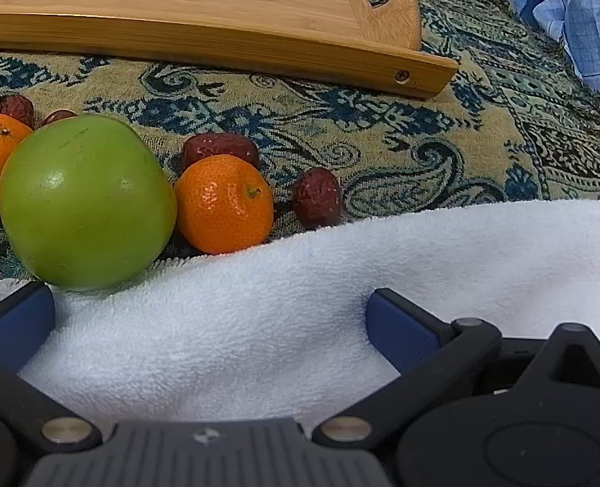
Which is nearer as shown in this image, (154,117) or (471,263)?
(471,263)

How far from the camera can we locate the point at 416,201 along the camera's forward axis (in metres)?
0.215

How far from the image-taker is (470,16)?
42.5cm

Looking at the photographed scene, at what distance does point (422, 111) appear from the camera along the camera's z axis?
263 millimetres

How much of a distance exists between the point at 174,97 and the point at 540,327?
197 mm

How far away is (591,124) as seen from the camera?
0.328 metres

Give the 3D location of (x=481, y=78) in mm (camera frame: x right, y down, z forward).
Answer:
(134, -112, 314)

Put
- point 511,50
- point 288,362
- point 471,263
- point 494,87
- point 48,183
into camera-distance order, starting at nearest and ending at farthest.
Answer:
point 48,183, point 288,362, point 471,263, point 494,87, point 511,50

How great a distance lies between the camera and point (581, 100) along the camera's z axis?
0.355 metres

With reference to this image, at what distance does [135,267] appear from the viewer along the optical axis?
142 millimetres

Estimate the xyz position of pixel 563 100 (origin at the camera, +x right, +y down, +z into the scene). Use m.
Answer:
(0.221, -0.105, 0.338)

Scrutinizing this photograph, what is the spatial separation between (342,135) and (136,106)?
0.103 meters

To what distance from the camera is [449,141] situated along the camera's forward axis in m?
0.248

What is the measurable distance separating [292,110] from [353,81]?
0.045 m

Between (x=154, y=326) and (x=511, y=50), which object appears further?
(x=511, y=50)

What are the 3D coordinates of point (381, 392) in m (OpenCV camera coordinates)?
(0.014, 0.024, 0.074)

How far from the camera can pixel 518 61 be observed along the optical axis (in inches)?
14.60

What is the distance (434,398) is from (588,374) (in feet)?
0.111

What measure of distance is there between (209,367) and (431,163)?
15.7cm

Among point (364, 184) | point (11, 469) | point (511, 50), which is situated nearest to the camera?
point (11, 469)

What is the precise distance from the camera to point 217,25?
0.226 meters

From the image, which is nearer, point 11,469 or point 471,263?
point 11,469

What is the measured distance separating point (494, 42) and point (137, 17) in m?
0.323
